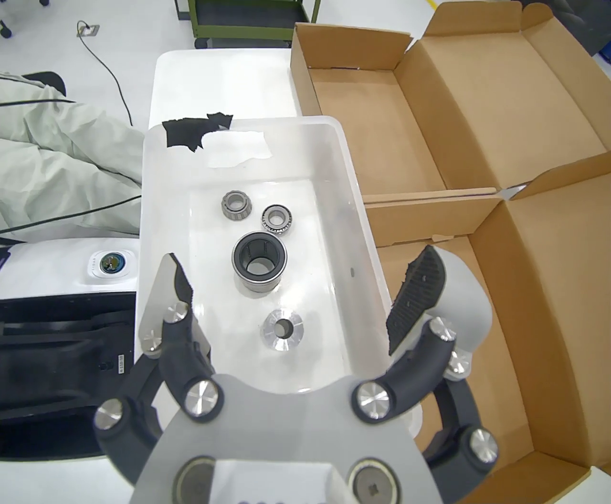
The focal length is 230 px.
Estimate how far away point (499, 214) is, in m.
0.269
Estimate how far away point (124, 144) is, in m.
0.502
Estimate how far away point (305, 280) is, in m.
0.277
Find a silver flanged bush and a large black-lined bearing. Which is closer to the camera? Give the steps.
Silver flanged bush: pixel (281, 329), depth ≈ 21.5 cm
Large black-lined bearing: pixel (258, 254), depth ≈ 24.0 cm
Comparison: 21.5 < 24.0
Closer to the camera: silver flanged bush
